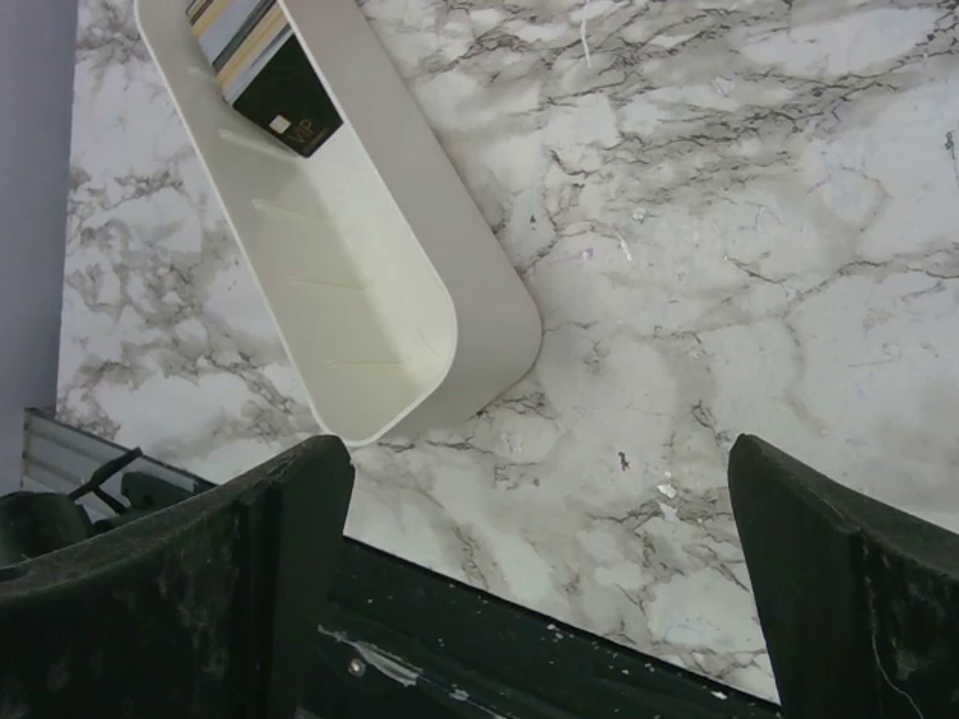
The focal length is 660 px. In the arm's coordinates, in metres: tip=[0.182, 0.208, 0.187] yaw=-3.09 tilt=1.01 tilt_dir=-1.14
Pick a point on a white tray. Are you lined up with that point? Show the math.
White tray: pixel (401, 304)
Going straight down, the gripper lands at: (746, 418)
Error right in the image ~ -0.205 m
Error up in the image ~ 0.067 m
Image right, in the arm's axes = (cos(yaw), sin(yaw)) = (cos(-3.09), sin(-3.09)) = (-0.999, -0.052)
Image up, in the arm's axes = (-sin(yaw), cos(yaw)) = (0.052, -0.999)
Move = error right * image right + error up * image up = -0.205 * (-0.999, -0.052) + 0.067 * (0.052, -0.999) = (0.208, -0.056) m
New position = tip + move = (0.182, 0.208) + (0.208, -0.056) = (0.390, 0.152) m
Length of the move = sqrt(0.208**2 + (-0.056)**2) = 0.215 m
Lined up (within 0.02 m)? 0.215 >= 0.02, so no
